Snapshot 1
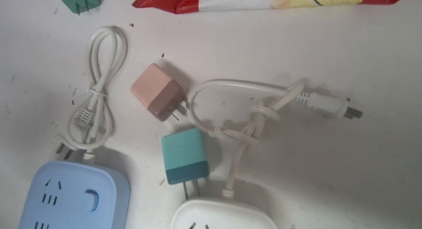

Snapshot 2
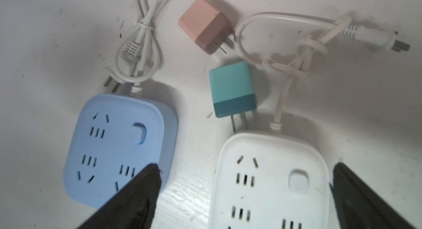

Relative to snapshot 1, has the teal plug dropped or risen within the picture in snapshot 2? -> Risen
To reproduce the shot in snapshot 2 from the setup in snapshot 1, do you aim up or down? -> Down
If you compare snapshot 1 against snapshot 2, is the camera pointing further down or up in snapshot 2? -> Down
